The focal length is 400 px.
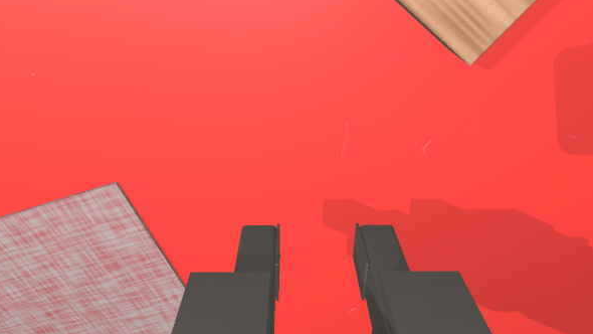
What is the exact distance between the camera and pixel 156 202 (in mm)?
190

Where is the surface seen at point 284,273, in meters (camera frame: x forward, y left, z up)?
(0.215, 0.006, -0.056)

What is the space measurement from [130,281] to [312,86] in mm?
142

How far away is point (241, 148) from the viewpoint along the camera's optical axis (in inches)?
6.92

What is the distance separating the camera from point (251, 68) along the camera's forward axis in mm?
158

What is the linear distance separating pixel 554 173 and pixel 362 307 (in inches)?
4.73

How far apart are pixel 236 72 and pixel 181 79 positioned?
2.2 cm

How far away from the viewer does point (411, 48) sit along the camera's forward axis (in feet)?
0.509

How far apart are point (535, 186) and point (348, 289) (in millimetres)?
107

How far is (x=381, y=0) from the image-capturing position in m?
0.146

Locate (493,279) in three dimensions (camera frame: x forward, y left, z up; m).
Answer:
(0.220, -0.108, -0.061)

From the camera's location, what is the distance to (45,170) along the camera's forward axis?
0.588ft

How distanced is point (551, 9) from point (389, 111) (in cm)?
6.8

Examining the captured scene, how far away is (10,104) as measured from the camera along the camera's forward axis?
16.3 cm

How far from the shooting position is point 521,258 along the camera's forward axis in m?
0.213

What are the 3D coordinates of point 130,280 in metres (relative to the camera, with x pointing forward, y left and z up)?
(0.213, 0.088, -0.060)

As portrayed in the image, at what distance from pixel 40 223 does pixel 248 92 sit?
12.2 cm

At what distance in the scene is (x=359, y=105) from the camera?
0.546ft
